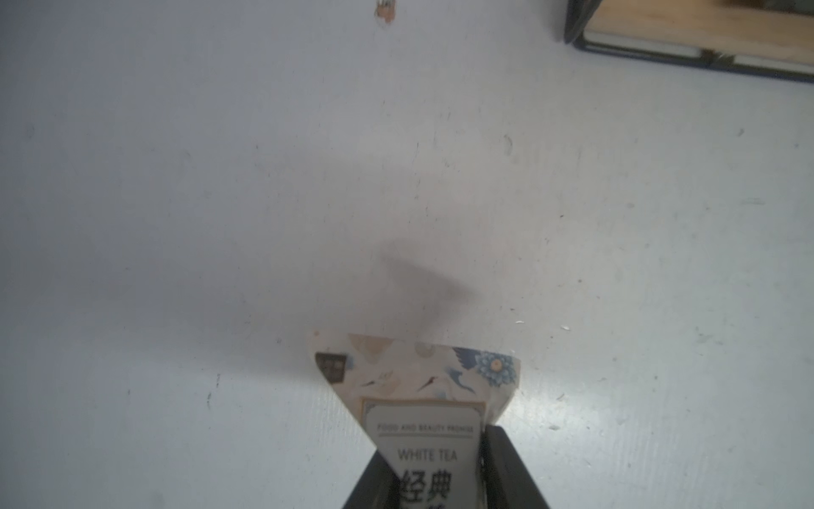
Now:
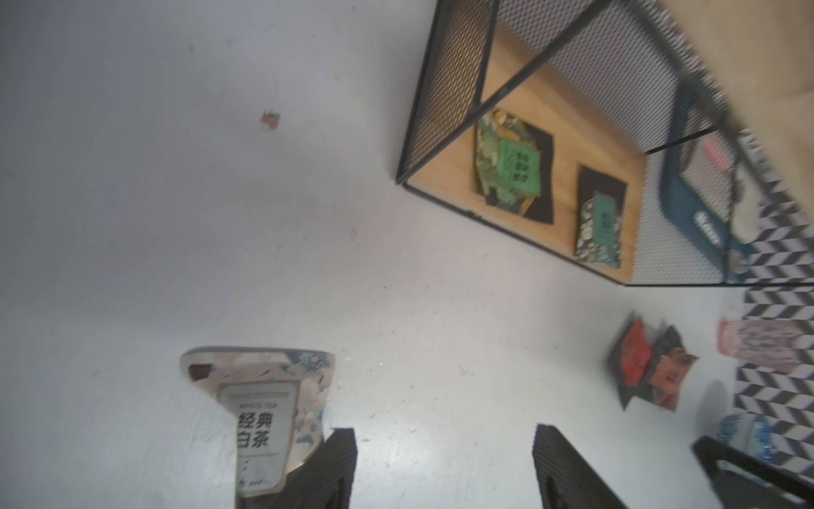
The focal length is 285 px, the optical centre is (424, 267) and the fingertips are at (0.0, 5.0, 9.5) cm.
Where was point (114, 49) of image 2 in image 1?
out of view
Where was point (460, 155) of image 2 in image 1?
out of view
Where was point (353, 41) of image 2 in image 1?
out of view
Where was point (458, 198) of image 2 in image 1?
[687, 29]
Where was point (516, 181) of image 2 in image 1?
out of view
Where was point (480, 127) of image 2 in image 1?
out of view
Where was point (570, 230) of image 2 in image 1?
out of view
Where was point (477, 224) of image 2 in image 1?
[723, 74]
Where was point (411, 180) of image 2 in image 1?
[592, 27]
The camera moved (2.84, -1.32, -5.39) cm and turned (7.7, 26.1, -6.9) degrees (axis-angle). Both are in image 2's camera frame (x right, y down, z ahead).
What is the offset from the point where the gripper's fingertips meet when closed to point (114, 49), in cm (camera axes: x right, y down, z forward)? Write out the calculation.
Match in image 1: out of view, so can't triangulate
Depth ≈ 14.3 cm
Right of the camera ≈ -15.6 cm
Down from the camera ≈ -10.2 cm
Offset = (right, down, depth) − fingertips = (-15.6, -10.2, 14.3) − (0.0, 5.0, 9.5) = (-15.6, -15.2, 4.8) cm
Is that point where the fingertips would close? no
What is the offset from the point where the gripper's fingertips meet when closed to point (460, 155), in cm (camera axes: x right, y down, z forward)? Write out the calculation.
Match in image 1: out of view, so can't triangulate
Depth ≈ 23.0 cm
Right of the camera ≈ 2.9 cm
Down from the camera ≈ -8.5 cm
Offset = (right, down, depth) − fingertips = (2.9, -8.5, 23.0) − (0.0, 5.0, 9.5) = (2.9, -13.5, 13.5) cm
Is that point where the fingertips would close? no
